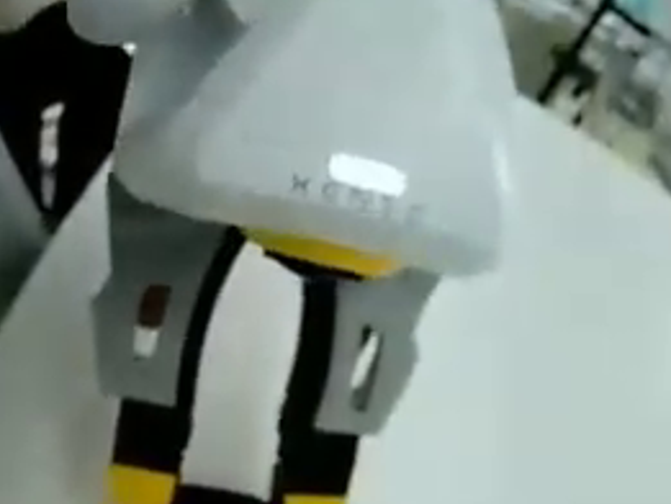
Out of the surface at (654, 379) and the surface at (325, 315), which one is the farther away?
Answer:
That would be the surface at (654, 379).
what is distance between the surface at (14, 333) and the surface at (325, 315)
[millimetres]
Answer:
About 147 mm, straight-line.
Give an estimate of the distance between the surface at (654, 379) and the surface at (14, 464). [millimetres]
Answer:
About 420 mm apart.
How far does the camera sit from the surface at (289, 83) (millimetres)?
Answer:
That's 72 mm.
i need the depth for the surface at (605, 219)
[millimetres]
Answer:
Roughly 505 mm from the viewpoint.
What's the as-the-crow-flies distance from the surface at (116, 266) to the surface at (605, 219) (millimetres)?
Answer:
Somewhere around 497 mm.
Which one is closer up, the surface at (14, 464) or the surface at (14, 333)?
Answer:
Closer: the surface at (14, 464)
